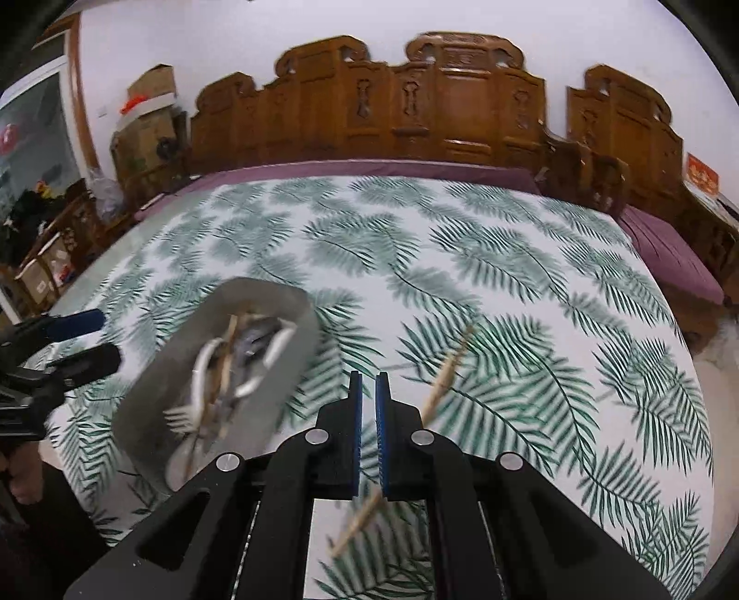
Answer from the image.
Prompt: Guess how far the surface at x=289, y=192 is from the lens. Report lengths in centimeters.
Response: 60.7 cm

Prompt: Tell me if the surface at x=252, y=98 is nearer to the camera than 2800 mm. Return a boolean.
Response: true

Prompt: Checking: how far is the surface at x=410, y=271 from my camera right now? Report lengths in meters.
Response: 0.346 m

